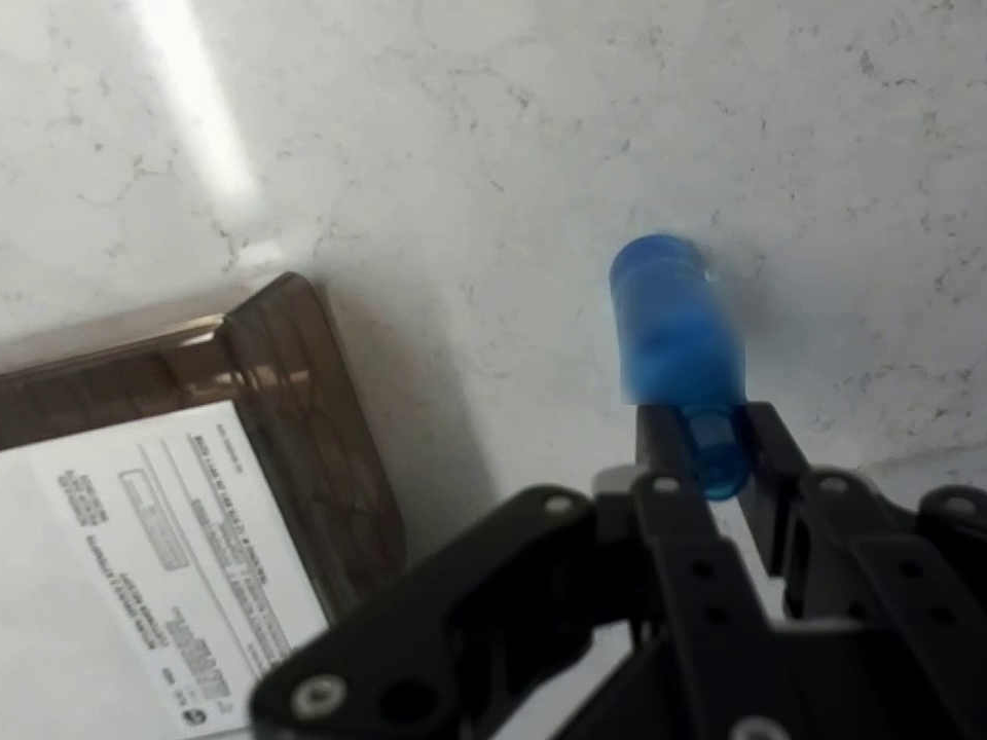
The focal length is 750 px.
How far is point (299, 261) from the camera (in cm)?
26.5
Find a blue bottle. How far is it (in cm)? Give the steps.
Location: (682, 350)
Edges: (623, 375), (742, 360)
Size in the image = √((742 − 623)² + (375 − 360)²) = 120 px
Actual size ≈ 2.9 cm
Distance = focal length × actual size ÷ size in the image = 750 × 2.9 ÷ 120 = 18.1 cm
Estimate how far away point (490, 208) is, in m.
0.26
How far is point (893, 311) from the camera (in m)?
0.28
